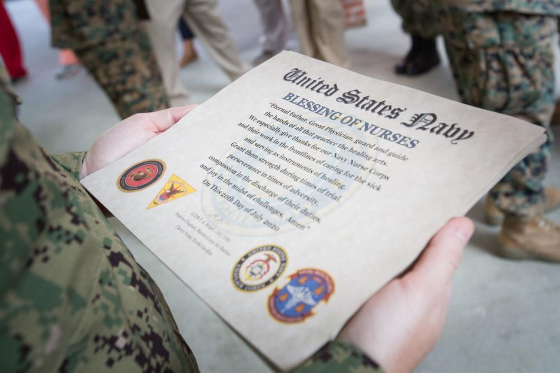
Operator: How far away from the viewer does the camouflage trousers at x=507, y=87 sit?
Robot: About 171.8 cm.
